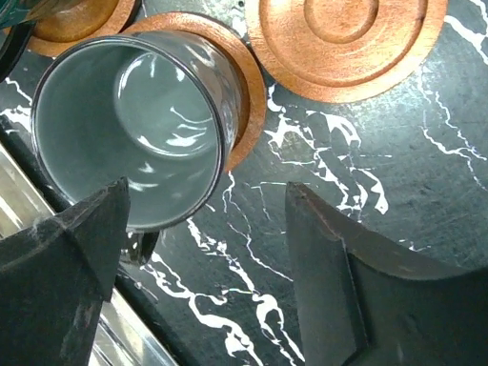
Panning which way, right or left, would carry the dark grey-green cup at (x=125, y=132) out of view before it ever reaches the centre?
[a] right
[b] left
a
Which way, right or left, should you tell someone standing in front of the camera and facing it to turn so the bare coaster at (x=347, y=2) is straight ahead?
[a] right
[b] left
b
